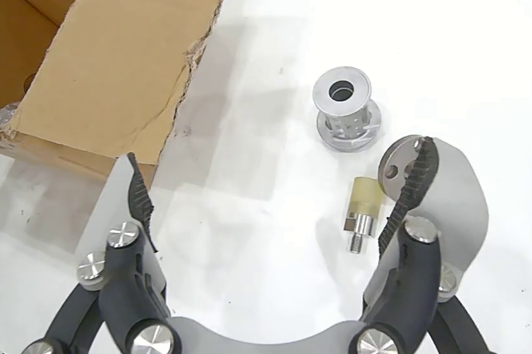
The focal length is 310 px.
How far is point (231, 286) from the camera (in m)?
0.279
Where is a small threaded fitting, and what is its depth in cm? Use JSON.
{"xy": [361, 210], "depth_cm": 24.4}
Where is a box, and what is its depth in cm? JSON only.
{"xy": [127, 22], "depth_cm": 24.4}
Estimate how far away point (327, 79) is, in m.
0.254
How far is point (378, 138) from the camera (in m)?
0.284
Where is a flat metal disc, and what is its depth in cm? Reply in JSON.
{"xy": [398, 169], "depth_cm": 24.1}
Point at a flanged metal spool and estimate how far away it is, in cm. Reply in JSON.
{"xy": [346, 113], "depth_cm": 23.6}
